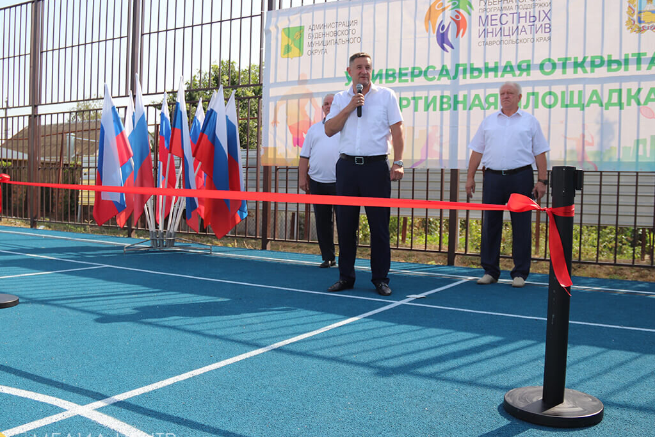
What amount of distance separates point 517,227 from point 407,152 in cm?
178

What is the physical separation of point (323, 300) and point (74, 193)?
10277mm

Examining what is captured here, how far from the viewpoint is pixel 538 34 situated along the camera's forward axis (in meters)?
6.01

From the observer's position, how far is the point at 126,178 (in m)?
7.85

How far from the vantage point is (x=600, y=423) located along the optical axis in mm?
2144

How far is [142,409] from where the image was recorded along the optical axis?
7.24 feet

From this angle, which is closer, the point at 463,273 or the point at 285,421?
the point at 285,421

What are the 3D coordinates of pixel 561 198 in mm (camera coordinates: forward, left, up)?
(2193, -881, 76)

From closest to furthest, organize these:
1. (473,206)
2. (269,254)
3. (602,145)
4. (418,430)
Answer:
(418,430) → (473,206) → (602,145) → (269,254)

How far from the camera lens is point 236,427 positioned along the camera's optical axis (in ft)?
6.75

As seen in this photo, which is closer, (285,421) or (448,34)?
(285,421)

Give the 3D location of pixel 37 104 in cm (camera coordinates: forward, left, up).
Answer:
(1198, 590, 232)

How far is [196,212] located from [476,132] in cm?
375

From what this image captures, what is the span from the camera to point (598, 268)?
21.6ft

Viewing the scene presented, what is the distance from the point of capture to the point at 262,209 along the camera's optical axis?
8229 millimetres

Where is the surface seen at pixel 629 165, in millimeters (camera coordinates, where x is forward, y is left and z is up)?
(5606, -2903, 507)

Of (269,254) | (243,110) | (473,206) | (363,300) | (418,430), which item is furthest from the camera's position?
(243,110)

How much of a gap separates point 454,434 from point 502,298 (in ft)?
9.26

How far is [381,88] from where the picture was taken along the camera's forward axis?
4720 millimetres

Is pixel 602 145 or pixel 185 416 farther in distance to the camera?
pixel 602 145

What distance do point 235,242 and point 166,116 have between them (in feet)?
6.86

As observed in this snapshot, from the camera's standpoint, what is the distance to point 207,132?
7.34 m

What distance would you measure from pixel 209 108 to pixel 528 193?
13.4 feet
